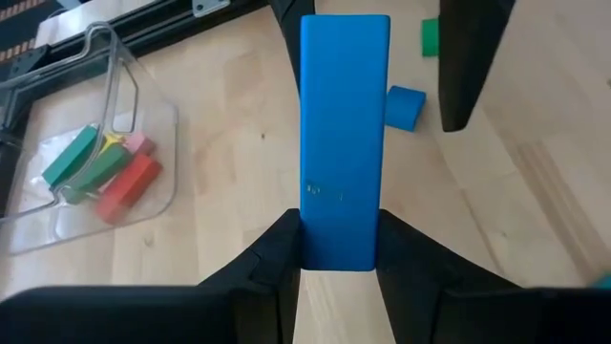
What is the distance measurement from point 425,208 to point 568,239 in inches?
3.75

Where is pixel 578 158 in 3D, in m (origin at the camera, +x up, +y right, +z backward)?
(0.013, 0.203, -0.230)

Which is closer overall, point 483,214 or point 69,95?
point 483,214

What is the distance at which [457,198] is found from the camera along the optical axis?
0.24 meters

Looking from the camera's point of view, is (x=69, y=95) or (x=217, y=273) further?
(x=69, y=95)

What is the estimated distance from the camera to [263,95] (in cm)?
33.7

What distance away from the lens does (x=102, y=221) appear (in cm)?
32.7

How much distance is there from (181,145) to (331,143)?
290mm

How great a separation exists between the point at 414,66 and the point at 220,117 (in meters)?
0.21

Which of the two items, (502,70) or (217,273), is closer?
(217,273)

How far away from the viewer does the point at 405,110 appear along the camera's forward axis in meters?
0.27

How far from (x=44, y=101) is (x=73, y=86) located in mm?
50

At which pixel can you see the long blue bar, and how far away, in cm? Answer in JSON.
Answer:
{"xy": [344, 135], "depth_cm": 8.8}

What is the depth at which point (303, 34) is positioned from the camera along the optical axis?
0.08m

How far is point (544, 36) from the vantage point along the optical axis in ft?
0.91

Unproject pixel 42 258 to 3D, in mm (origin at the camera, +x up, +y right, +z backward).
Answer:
(-89, -284, -328)

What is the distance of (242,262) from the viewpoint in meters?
0.07

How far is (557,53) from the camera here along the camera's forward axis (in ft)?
0.88
